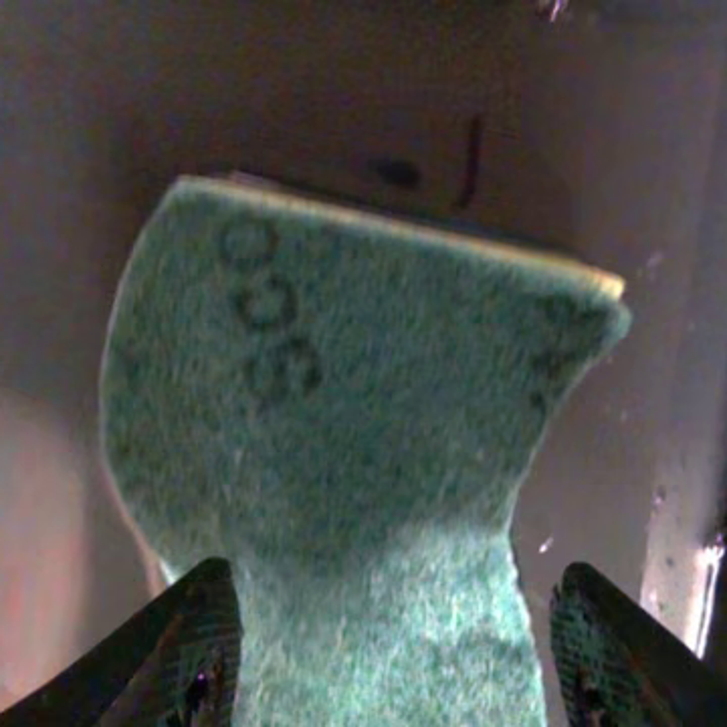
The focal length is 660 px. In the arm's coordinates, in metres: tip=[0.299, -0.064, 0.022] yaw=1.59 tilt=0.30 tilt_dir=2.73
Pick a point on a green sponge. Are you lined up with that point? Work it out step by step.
Green sponge: at (350, 423)
Where the gripper would land: (381, 565)
Offset right in the picture ≈ -0.005 m
Offset up in the picture ≈ 0.024 m
Picture right, in the arm's axes = (cos(yaw), sin(yaw)) = (cos(1.59), sin(1.59)) = (-0.019, 1.000)
Picture up, in the arm's axes = (-sin(yaw), cos(yaw)) = (-1.000, -0.019)
Move = offset right × picture right + offset up × picture up = -0.005 × (-0.019, 1.000) + 0.024 × (-1.000, -0.019) = (-0.024, -0.005) m
Goal = tip + move = (0.299, -0.064) + (-0.024, -0.005) = (0.275, -0.069) m
Distance to move = √((-0.024)² + (-0.005)²) = 0.025 m
Lined up (within 0.02 m)? 0.025 ≥ 0.02, so no
